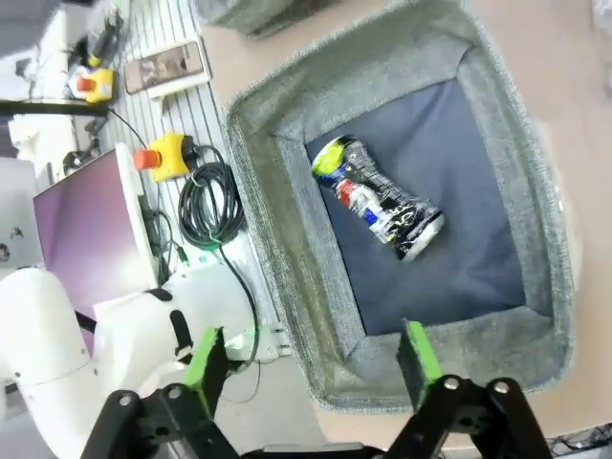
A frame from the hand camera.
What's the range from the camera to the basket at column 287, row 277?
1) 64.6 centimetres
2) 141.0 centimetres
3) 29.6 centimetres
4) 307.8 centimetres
3) 29.6 centimetres
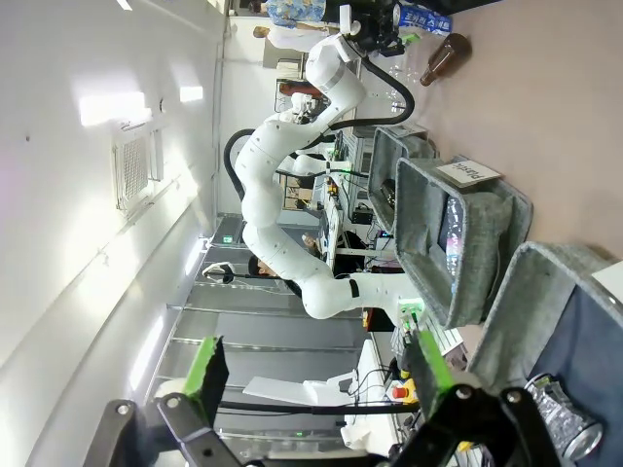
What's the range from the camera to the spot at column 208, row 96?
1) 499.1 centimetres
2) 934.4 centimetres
1) 499.1 centimetres
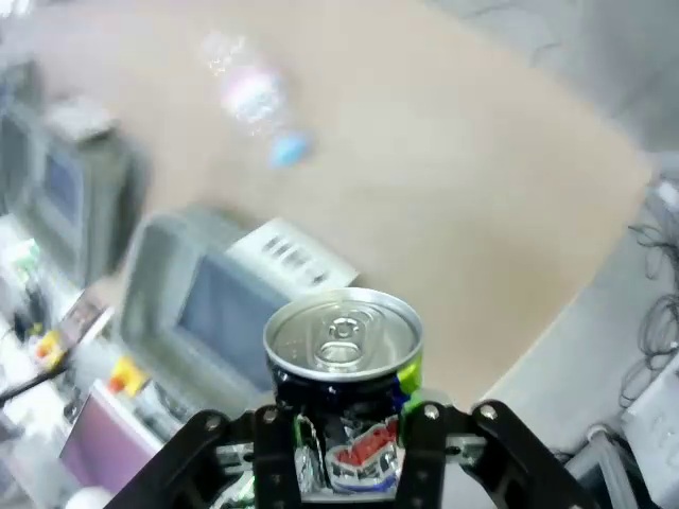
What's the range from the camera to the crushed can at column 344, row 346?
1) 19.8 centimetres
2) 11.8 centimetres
2) 11.8 centimetres
